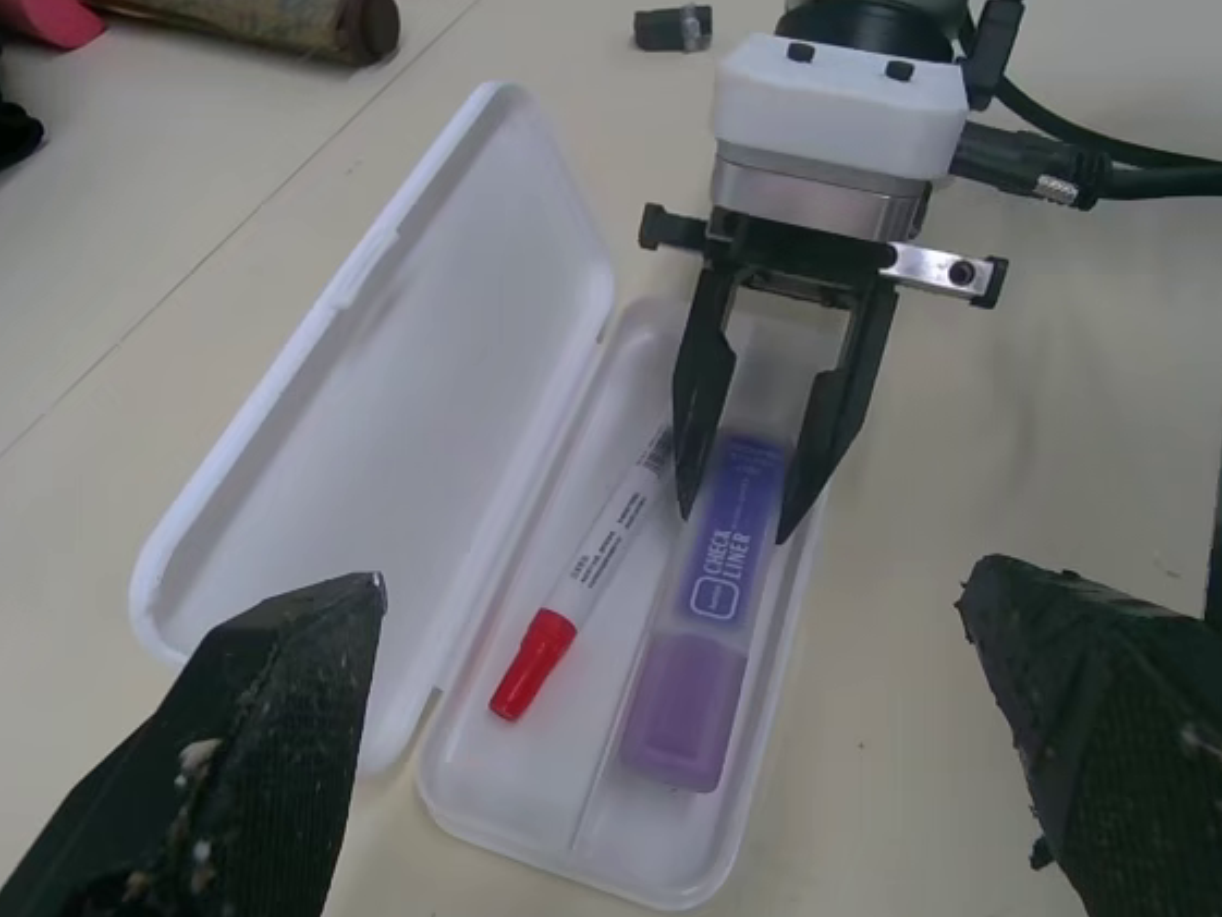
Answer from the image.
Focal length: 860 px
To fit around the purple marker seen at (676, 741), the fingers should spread 2.6 cm.
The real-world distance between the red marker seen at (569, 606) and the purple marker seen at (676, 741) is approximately 5.0 cm.
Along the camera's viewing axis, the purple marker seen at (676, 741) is 22.1 cm out.
